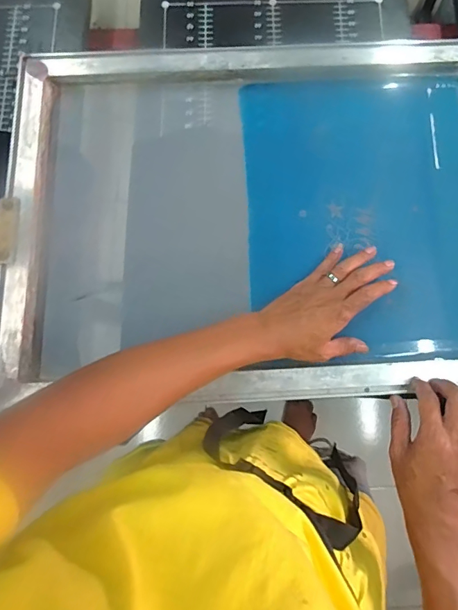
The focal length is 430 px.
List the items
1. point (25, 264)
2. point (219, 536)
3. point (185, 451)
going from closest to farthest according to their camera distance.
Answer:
point (219, 536), point (185, 451), point (25, 264)

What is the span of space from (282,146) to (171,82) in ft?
0.595

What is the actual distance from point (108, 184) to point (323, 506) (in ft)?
1.527

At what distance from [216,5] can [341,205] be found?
360 millimetres

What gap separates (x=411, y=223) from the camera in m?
0.534

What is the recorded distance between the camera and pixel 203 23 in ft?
1.961

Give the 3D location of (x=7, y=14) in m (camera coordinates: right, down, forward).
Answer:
(-0.317, -0.423, 0.625)

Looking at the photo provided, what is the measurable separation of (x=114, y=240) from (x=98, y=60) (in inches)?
9.72

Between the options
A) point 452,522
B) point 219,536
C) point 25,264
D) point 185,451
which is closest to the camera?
point 219,536

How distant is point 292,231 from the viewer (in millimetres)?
552

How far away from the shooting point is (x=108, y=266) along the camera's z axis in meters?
0.585

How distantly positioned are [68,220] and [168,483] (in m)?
0.370

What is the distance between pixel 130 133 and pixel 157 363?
34.7 centimetres

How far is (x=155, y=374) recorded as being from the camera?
0.421 meters

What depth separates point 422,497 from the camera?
41.4 centimetres

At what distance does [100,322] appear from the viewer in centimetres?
57.4

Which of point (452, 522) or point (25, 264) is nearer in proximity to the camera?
point (452, 522)

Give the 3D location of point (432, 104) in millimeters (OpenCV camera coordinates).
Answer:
(279, -277, 536)

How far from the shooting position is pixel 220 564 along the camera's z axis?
0.303 m

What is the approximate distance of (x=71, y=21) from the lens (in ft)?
2.040

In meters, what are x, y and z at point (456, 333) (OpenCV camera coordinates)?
(0.287, 0.034, 0.519)

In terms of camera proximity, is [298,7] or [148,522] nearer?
[148,522]

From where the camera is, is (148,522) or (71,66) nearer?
(148,522)
